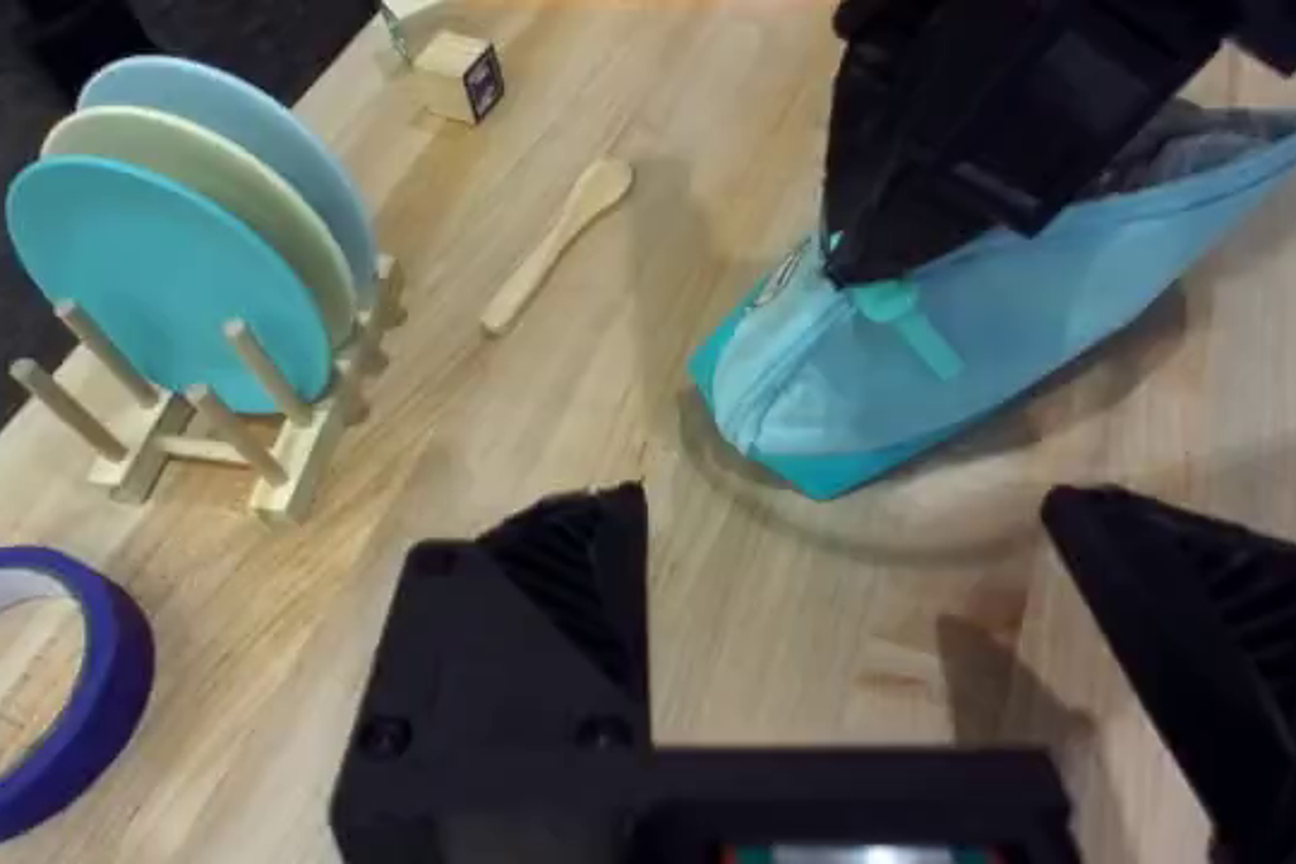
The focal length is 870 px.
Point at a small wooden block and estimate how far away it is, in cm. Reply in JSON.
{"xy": [457, 73], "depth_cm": 42.4}
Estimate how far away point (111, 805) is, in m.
0.285
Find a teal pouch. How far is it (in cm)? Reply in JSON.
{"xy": [853, 373], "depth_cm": 27.7}
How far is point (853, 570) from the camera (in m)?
0.307
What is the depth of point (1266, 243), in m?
0.368
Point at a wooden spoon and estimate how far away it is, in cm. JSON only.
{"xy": [601, 188], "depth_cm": 41.1}
